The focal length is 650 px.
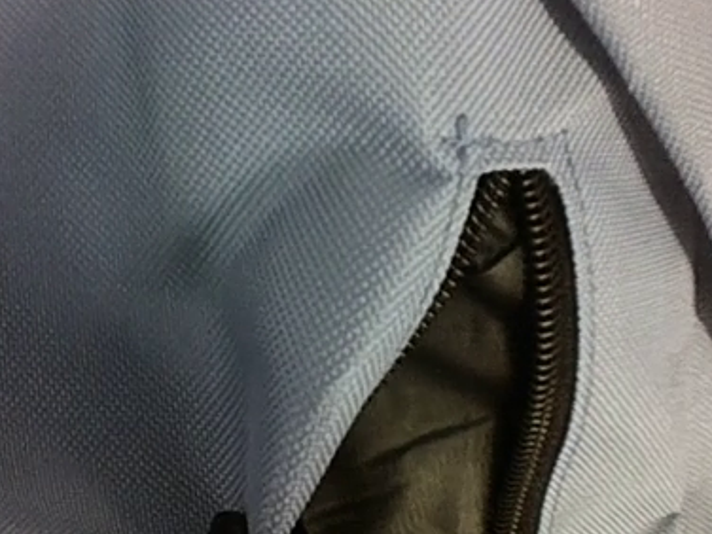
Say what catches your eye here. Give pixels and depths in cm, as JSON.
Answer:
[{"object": "open zipper", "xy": [536, 389], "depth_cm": 9.9}]

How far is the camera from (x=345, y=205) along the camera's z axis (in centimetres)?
8.2

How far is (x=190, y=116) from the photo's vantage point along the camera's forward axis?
85 mm

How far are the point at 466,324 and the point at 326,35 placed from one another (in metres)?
0.049

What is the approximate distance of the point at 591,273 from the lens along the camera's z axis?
0.318 ft

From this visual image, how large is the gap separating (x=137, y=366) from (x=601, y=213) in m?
0.075

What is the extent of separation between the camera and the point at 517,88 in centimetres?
8.8

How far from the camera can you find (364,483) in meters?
0.098

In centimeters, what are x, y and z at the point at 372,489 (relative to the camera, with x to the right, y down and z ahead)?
(0.3, 3.5, 9.8)

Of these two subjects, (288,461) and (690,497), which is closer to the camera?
(288,461)

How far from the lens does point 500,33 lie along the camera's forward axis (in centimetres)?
8.6

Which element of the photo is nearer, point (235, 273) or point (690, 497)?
point (235, 273)

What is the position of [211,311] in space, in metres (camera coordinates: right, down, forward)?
(-0.020, 0.006, 0.088)

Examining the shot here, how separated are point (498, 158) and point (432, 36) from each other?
1.9 cm

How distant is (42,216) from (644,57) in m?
0.097

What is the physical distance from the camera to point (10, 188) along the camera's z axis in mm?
87

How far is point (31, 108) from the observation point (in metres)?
0.086
